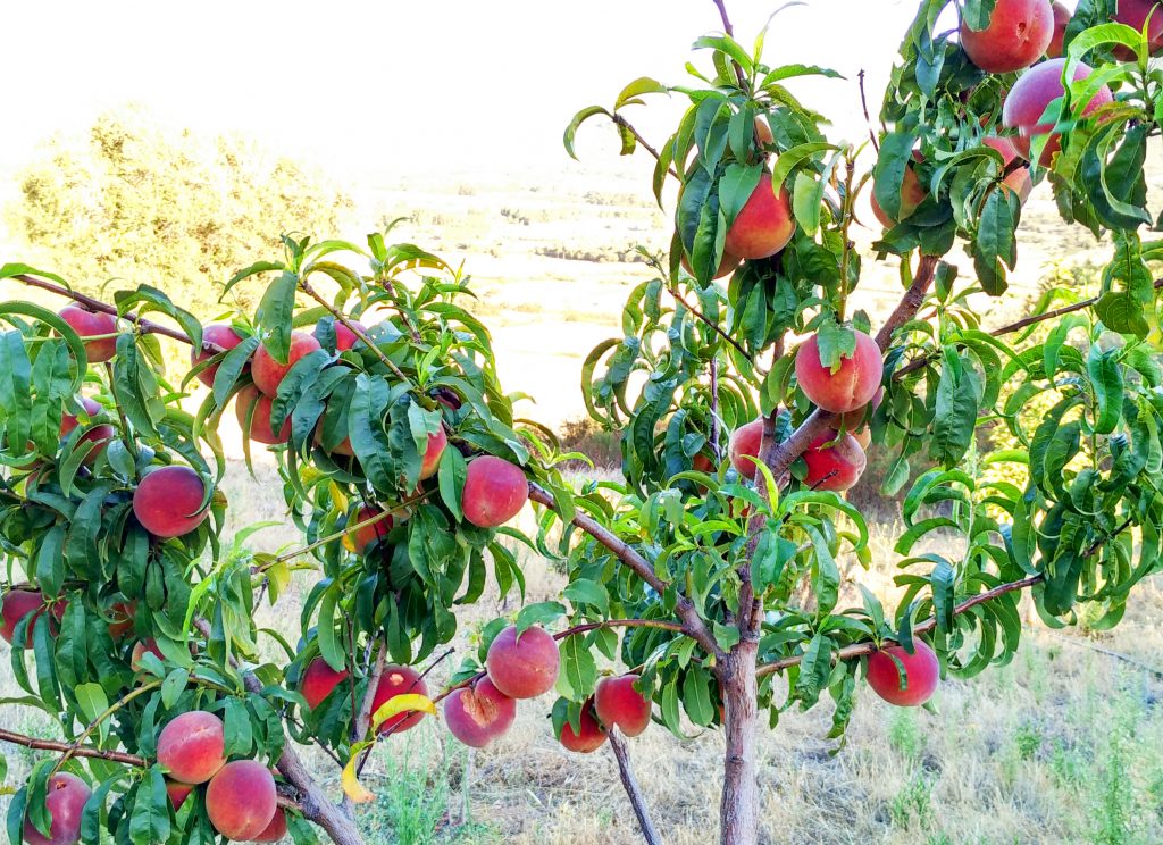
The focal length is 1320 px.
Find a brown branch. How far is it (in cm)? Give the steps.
Position in the image: (111, 310)
Edges: (14, 276), (224, 350)
Size in pixels = √((224 - 14)² + (350 - 276)²) = 223 px
Real size ≈ 20.9 cm
Distance = focal length · real size / size in pixels = 1320 · 20.9 / 223 = 123.7 cm
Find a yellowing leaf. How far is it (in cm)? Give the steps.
Position in the image: (402, 707)
Edges: (371, 716), (431, 700)
Size in pixels = √((431 - 371)² + (716 - 700)²) = 62 px
Real size ≈ 6.0 cm
Distance = focal length · real size / size in pixels = 1320 · 6.0 / 62 = 127.7 cm
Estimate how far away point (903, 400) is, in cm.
142.4
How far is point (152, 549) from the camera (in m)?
1.45
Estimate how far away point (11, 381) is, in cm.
115.8
